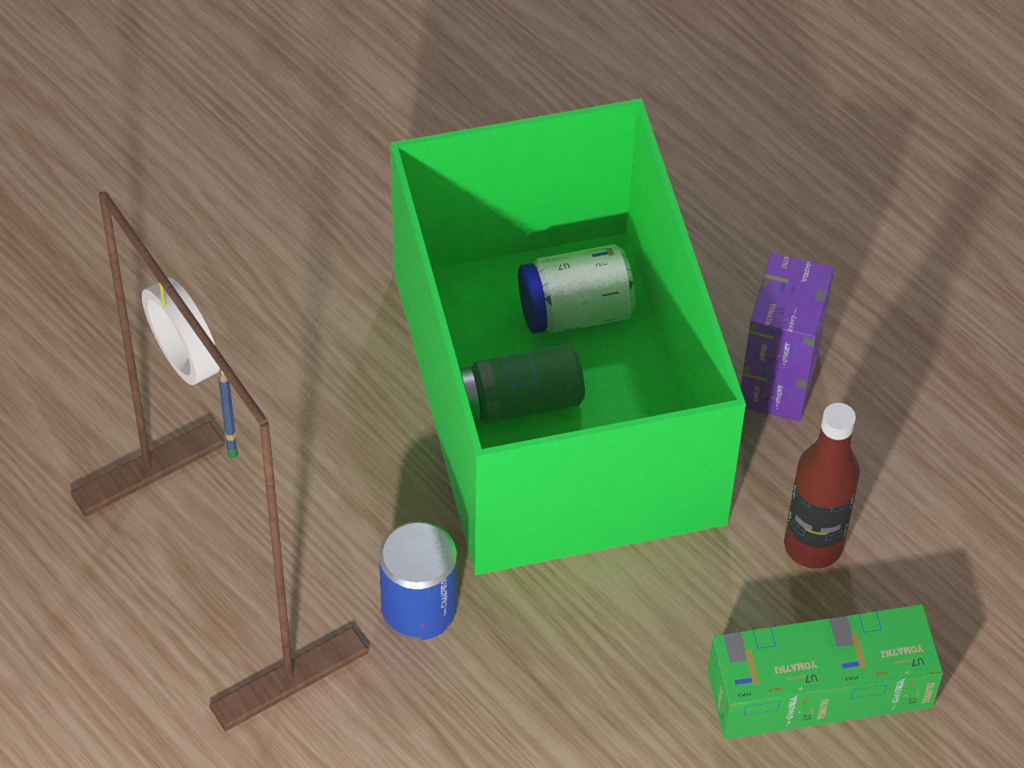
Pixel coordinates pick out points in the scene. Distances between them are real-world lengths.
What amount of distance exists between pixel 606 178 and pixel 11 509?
699mm

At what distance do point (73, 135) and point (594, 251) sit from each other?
0.606 m

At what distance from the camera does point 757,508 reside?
2.924 meters

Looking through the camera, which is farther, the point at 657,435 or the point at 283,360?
the point at 283,360

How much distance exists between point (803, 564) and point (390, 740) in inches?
17.76

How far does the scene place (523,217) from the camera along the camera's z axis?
3043 mm

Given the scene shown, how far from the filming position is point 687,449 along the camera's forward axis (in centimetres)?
277.3

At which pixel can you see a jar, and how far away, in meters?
(576, 289), 2.979 meters

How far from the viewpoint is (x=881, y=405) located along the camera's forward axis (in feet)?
9.830

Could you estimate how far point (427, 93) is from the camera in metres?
3.217

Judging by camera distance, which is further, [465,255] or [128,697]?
[465,255]

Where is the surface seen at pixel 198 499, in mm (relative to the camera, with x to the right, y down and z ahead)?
(-315, 116, 2919)

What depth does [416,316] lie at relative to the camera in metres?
2.953

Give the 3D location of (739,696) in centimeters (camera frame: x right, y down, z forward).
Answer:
(21.4, 29.3, 272.3)

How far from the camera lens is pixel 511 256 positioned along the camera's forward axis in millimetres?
3091

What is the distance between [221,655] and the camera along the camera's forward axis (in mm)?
2821

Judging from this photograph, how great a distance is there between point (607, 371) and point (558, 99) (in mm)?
369
